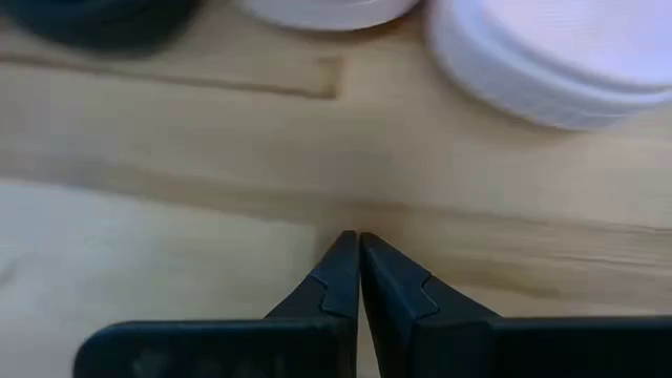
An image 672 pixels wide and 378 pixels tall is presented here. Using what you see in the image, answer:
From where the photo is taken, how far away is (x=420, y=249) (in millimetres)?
109

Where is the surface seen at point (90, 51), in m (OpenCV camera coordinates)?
(-0.091, -0.051, 0.126)

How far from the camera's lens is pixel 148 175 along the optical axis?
0.118 m

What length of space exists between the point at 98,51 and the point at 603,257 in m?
0.188

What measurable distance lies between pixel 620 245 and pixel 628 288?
13 millimetres

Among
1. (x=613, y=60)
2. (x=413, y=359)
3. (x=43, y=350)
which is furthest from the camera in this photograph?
(x=43, y=350)

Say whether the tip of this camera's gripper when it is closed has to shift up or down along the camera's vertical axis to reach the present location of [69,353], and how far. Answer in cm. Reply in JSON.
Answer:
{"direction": "down", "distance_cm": 3.7}

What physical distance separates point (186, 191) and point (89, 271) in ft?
0.141

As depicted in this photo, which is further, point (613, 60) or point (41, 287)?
point (41, 287)

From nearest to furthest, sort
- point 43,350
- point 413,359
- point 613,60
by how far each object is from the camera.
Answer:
point 413,359, point 613,60, point 43,350

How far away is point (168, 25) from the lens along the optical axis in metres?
0.124

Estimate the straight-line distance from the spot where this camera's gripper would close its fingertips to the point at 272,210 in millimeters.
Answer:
33

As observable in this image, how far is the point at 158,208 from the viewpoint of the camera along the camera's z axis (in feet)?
0.382

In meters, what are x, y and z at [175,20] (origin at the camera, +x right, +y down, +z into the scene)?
(-0.058, -0.062, 0.124)

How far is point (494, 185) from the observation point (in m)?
0.110

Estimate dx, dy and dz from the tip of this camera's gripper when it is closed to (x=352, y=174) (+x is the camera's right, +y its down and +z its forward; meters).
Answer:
(-0.005, -0.023, 0.004)

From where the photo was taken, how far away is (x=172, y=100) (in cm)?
12.1

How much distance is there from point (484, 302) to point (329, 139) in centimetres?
7.2

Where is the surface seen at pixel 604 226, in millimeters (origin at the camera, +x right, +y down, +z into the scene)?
(85, 12, 106)

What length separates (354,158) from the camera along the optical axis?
0.114 meters

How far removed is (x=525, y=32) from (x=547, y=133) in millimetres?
38

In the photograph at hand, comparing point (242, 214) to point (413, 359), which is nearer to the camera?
point (413, 359)

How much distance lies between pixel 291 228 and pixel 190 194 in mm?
37

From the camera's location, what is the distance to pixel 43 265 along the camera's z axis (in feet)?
0.384

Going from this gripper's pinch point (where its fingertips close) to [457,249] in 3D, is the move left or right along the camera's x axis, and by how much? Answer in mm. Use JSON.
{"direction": "right", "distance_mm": 29}

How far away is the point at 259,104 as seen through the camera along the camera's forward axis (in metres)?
0.119
